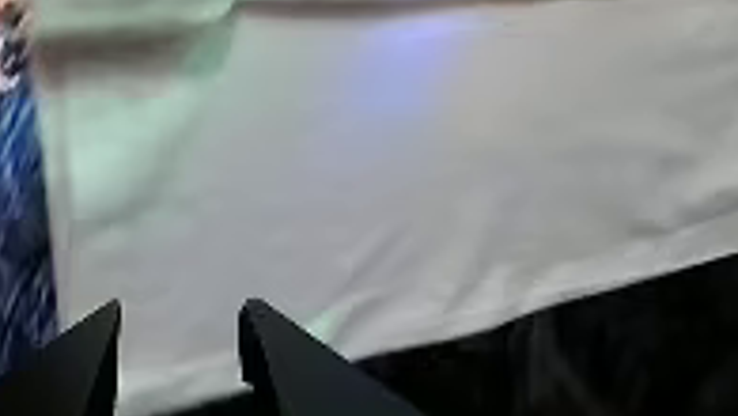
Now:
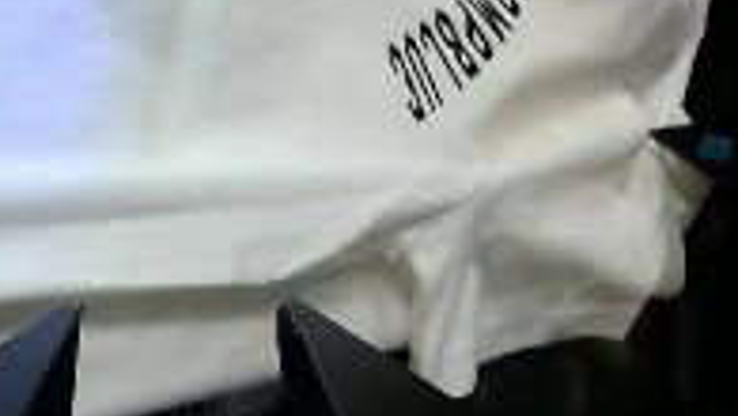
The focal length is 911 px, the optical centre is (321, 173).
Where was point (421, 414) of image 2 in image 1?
on the gripper
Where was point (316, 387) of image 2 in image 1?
on the gripper
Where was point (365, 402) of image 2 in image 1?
on the gripper
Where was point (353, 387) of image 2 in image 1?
on the gripper
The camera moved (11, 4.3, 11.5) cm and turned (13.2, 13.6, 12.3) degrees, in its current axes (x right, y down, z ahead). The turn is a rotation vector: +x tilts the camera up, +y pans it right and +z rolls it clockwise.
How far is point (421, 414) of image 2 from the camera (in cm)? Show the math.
In image 1: it moves with the camera, so can't triangulate
Estimated depth ≈ 11.6 cm
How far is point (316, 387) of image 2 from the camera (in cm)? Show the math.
In image 1: it moves with the camera, so can't triangulate
Estimated depth ≈ 13.6 cm
